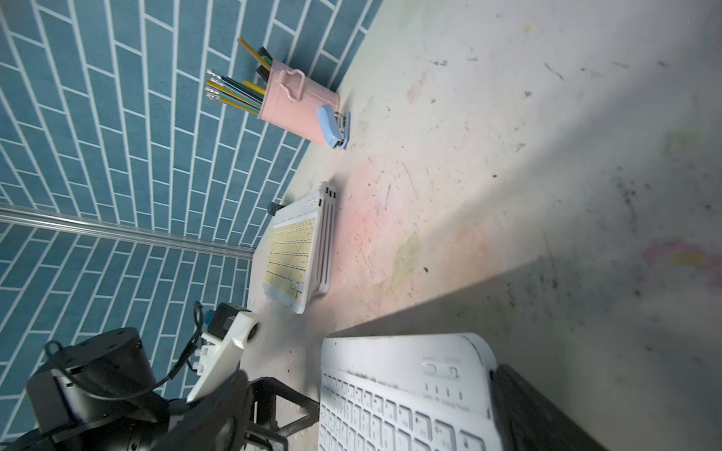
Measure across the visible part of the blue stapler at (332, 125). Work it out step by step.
True size ≈ 5.0 cm
Edges: (331, 146), (333, 110)
Size in pixels = √((333 - 331)² + (146 - 110)²) = 36 px
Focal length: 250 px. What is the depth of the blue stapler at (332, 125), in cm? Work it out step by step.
Depth = focal length × true size / size in pixels = 250 × 5.0 / 36 = 34.7 cm
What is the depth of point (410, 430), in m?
0.131
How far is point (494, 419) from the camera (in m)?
0.091
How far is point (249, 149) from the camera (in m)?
0.601
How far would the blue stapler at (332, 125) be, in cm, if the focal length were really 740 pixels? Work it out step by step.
Depth = focal length × true size / size in pixels = 740 × 5.0 / 36 = 102.8 cm
